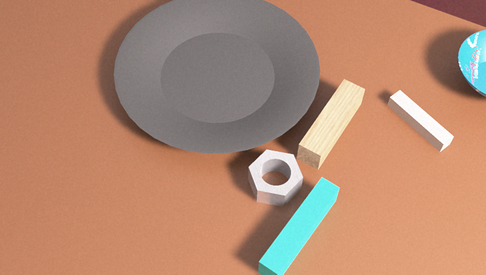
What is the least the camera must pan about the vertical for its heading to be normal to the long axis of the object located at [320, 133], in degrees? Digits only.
58

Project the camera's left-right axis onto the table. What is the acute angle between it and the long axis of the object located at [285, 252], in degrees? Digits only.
54

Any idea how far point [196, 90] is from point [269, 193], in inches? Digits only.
5.1

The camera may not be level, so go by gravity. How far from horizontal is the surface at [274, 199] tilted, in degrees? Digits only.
90

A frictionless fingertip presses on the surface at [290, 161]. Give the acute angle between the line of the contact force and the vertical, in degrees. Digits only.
1

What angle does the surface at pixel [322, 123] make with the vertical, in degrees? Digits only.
90

